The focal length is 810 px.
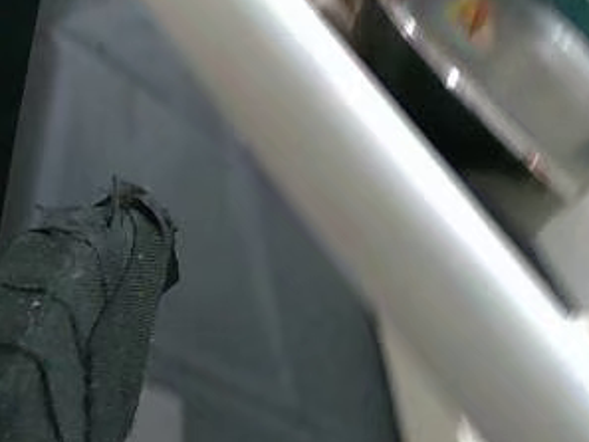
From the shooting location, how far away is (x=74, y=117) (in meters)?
0.41

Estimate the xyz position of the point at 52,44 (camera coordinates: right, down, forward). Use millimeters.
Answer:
(-140, -103, 472)

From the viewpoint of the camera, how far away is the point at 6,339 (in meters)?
0.07

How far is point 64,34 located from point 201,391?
0.24 meters

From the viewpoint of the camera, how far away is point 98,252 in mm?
82

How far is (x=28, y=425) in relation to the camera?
0.229ft

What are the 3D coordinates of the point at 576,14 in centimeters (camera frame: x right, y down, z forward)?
(35.1, -25.7, 96.0)

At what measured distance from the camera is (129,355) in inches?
3.52

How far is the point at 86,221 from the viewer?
3.40 inches

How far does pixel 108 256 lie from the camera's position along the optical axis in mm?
84

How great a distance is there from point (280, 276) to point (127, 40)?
0.18 metres

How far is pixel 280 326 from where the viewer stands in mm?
429

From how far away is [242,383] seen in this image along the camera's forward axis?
371 mm

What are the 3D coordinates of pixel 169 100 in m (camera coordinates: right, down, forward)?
(-0.077, -0.075, 0.502)
